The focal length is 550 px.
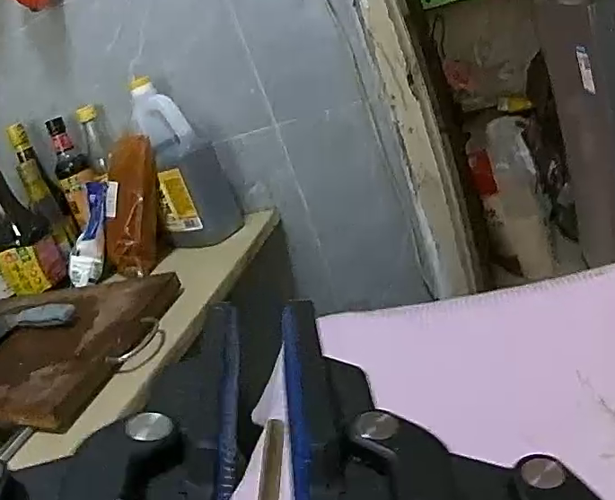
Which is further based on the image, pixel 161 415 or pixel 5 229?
pixel 5 229

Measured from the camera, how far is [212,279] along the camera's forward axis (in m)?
0.670

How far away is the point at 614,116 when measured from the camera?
959 millimetres

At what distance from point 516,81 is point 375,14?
1.270 meters

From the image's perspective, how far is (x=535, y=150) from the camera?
161.4cm

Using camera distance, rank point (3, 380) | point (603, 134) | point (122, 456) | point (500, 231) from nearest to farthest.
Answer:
point (122, 456)
point (3, 380)
point (603, 134)
point (500, 231)

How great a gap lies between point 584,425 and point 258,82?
2.017ft

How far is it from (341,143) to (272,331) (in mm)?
348

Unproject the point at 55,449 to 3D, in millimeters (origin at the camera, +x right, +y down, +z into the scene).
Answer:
(-214, 181, 426)

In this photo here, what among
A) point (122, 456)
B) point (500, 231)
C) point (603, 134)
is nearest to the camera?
point (122, 456)

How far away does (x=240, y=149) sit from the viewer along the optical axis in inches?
31.47

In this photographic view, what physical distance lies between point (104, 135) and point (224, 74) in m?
0.240

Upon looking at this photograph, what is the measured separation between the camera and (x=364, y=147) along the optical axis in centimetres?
75.9

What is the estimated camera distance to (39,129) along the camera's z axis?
0.870 meters

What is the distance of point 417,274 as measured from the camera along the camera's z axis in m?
0.831

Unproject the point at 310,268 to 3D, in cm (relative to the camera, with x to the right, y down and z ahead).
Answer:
(0.4, 3.0, 86.4)

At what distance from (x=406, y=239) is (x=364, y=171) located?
0.121 m

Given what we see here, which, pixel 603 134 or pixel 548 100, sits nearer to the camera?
pixel 603 134

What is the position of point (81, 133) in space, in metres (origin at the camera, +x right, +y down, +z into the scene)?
(-0.375, -0.189, 0.849)

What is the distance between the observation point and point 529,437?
0.304 metres

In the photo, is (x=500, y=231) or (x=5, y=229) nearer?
(x=5, y=229)

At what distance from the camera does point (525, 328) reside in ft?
1.264

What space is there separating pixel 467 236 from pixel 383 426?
2.681 feet
